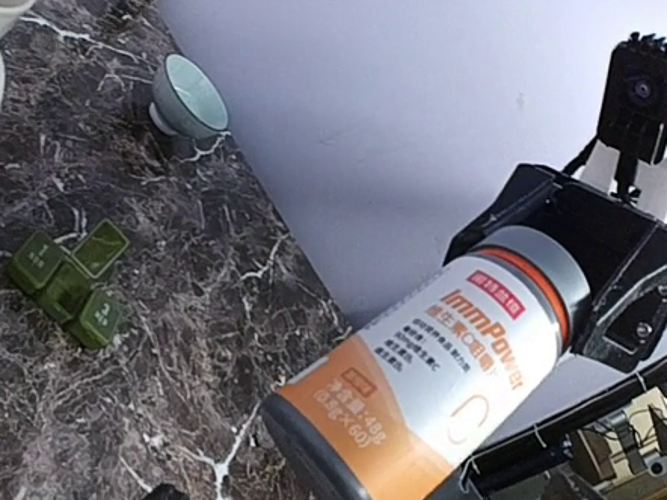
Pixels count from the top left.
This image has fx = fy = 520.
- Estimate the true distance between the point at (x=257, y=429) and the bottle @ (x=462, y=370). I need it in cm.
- ~36.4 centimeters.
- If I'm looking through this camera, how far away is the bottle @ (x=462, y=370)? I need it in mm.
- ~137 millimeters.
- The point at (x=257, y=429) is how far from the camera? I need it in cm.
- ~45.9 centimeters.
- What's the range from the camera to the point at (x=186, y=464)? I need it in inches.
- ~14.1 inches.
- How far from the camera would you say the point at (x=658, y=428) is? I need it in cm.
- ~78.8 centimeters.
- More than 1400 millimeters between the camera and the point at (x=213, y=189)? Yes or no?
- No.
